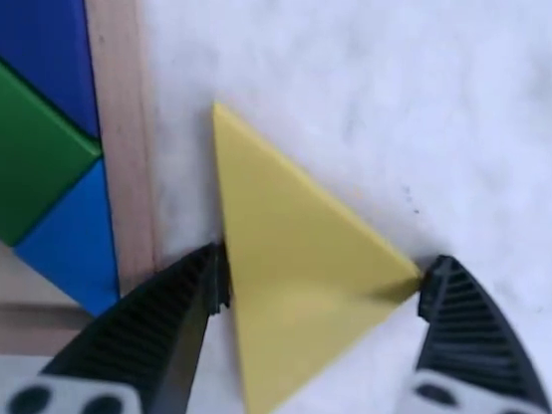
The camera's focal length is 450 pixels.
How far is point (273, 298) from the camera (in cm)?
11.6
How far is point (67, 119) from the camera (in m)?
0.096
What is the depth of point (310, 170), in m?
0.106
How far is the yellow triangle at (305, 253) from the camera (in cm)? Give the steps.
Physical size ≈ 3.9 cm
Edges: (229, 263), (388, 244)
Apparent size = √((388 − 229)² + (263 − 244)²) = 160 px
Depth = focal length × physical size ÷ apparent size = 450 × 3.9 ÷ 160 = 11.0 cm
